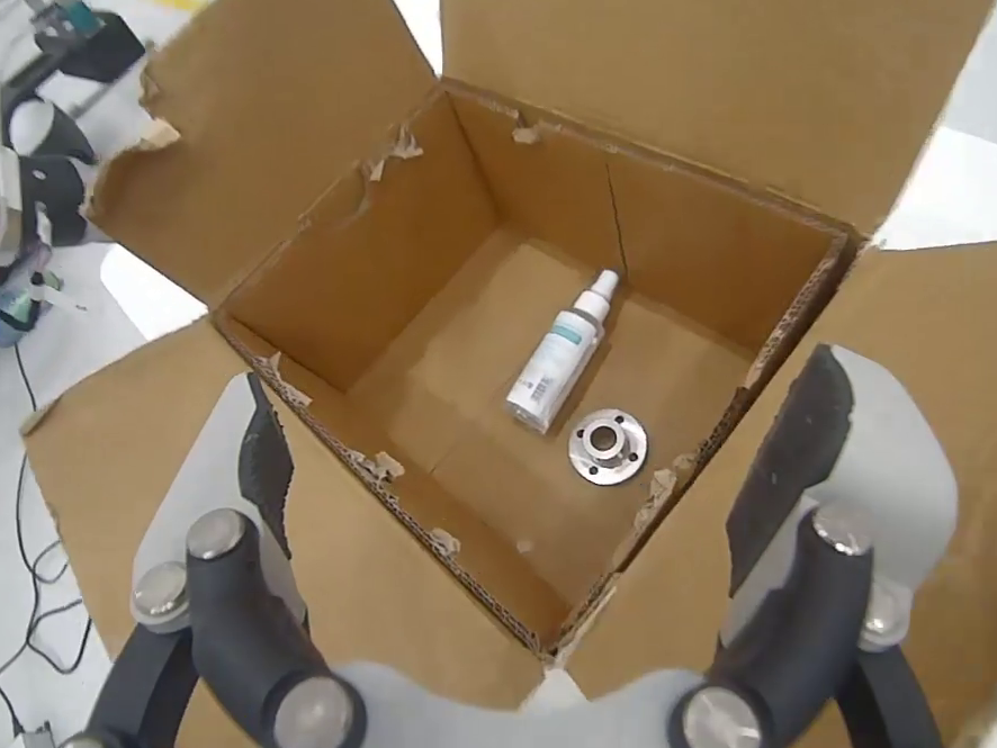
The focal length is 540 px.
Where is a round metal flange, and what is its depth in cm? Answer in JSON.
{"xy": [610, 448], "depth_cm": 38.7}
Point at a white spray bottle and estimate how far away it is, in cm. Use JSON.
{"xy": [564, 351], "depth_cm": 39.9}
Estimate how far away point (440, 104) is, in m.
0.390
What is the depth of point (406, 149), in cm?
39.0
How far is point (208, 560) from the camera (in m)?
0.077
